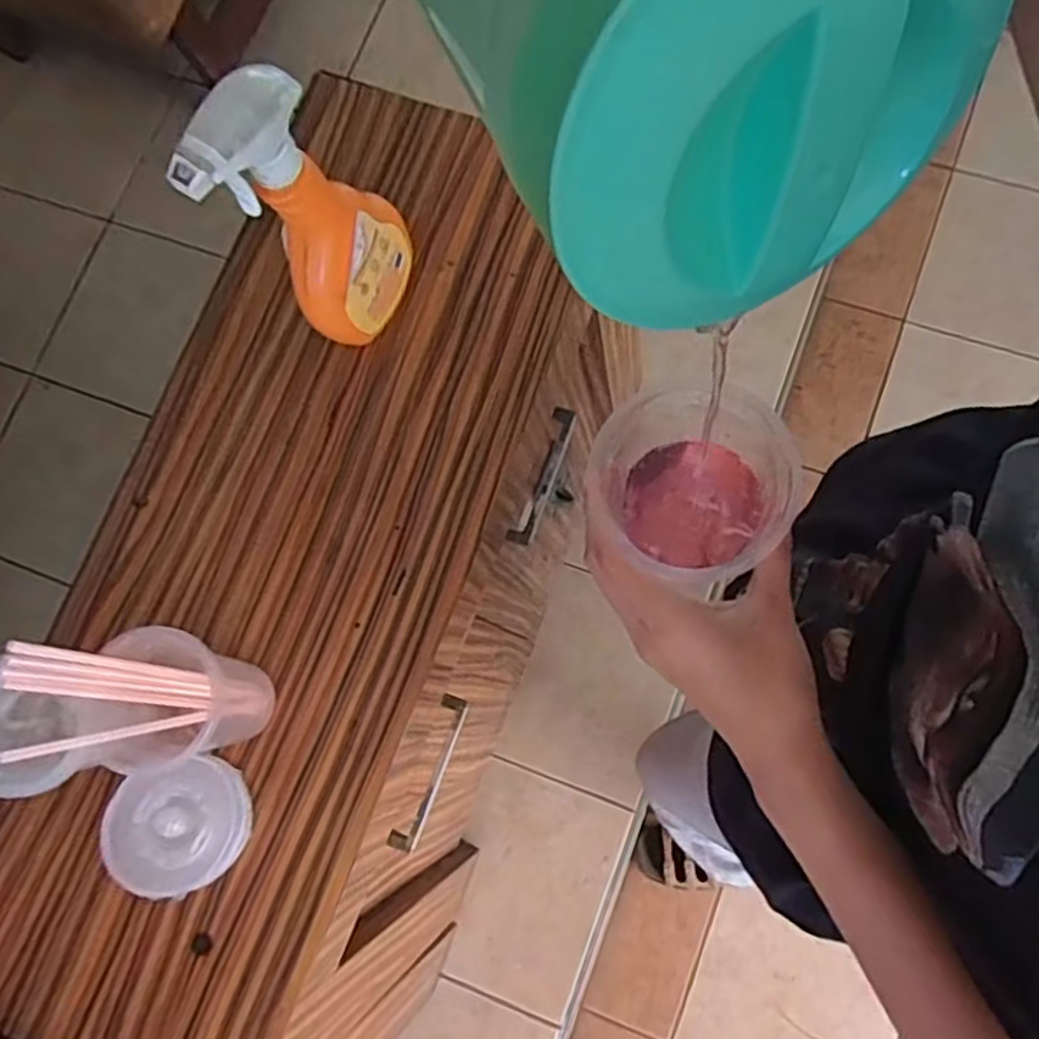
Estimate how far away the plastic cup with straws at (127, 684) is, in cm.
53.9
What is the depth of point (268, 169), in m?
0.532
